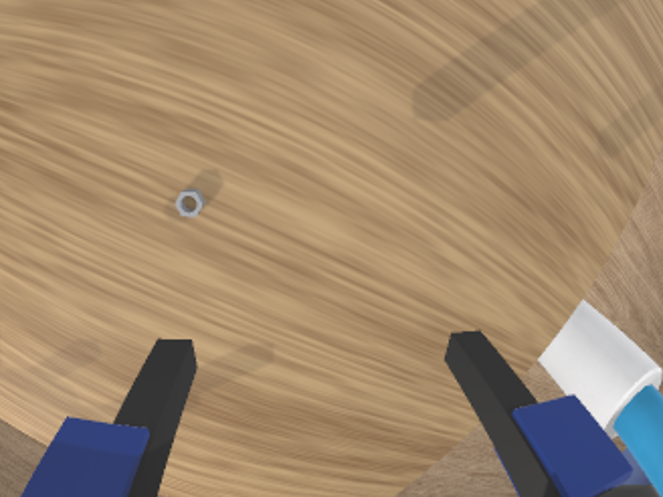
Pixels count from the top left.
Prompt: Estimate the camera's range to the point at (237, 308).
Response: 14.0 centimeters.

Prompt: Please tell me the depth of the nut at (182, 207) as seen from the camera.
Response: 11.8 centimeters.

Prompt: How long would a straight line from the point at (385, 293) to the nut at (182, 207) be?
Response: 9.1 centimeters.

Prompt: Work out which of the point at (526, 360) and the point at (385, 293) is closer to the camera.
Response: The point at (385, 293).

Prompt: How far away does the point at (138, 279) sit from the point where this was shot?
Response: 12.9 centimeters.

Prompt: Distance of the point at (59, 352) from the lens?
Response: 13.6 centimeters.

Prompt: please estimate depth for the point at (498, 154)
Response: 13.0 centimeters.

